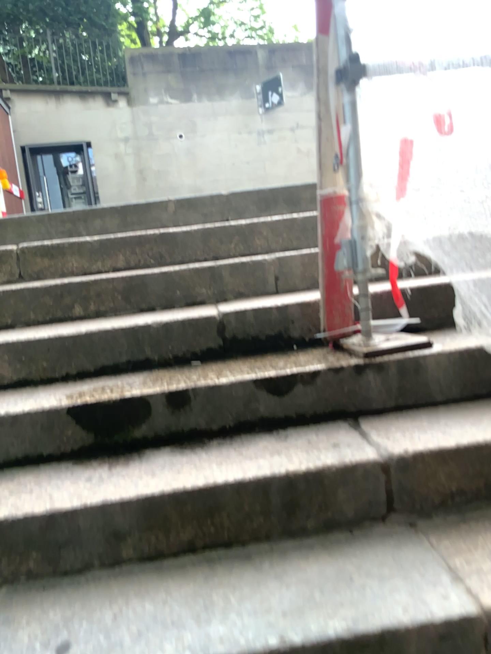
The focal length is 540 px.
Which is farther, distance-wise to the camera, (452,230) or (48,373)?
(48,373)

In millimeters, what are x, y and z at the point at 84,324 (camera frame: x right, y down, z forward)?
(-569, 16, 1922)

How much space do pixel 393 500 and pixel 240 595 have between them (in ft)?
1.58

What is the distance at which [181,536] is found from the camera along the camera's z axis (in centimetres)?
133

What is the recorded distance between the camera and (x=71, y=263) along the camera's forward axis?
231 cm

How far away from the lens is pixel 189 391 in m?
1.64

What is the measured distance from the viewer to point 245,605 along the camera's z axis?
1.09 meters

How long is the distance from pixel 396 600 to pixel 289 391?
700 mm

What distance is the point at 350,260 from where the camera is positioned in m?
1.84

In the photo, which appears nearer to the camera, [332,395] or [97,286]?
[332,395]

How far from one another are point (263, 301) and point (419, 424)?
2.50 ft

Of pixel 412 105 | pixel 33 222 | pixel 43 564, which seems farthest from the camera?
pixel 33 222

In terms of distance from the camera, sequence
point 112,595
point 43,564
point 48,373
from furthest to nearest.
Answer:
point 48,373 > point 43,564 > point 112,595

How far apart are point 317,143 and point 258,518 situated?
3.97ft

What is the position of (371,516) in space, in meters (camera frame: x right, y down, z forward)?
(0.32, 0.50, 1.37)

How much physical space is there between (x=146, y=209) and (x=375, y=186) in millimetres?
1316

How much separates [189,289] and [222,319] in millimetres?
282

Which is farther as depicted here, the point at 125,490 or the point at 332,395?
the point at 332,395

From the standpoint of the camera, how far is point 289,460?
1.35 metres

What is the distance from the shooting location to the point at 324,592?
111 cm

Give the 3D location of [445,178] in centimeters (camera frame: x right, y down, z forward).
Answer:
(50, -35, 134)

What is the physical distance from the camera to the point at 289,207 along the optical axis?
2.63 metres

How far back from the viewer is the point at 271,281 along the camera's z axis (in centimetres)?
221
